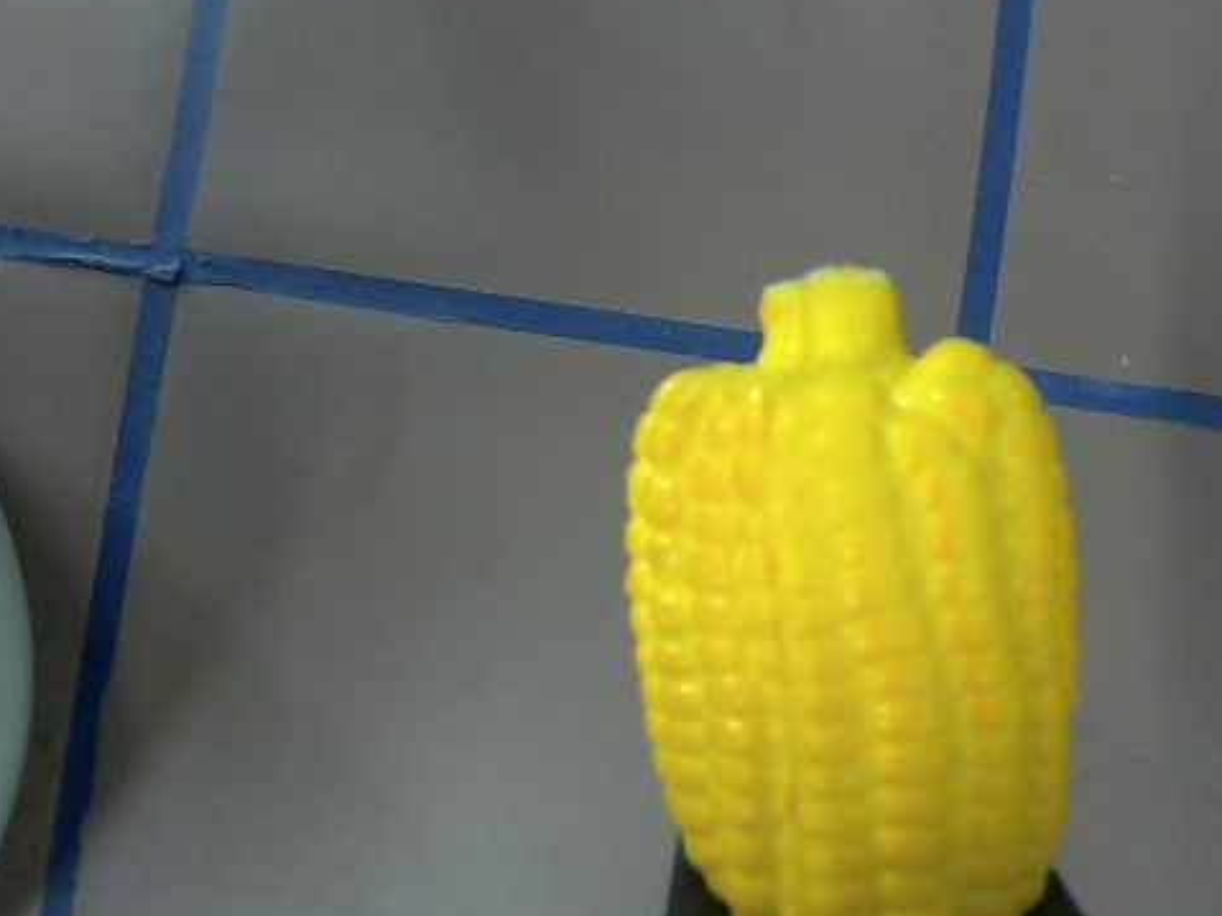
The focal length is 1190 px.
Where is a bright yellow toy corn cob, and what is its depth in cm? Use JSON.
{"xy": [853, 690], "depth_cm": 11.4}
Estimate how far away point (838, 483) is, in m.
0.115
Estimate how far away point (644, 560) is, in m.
0.127
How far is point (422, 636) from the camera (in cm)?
35.0
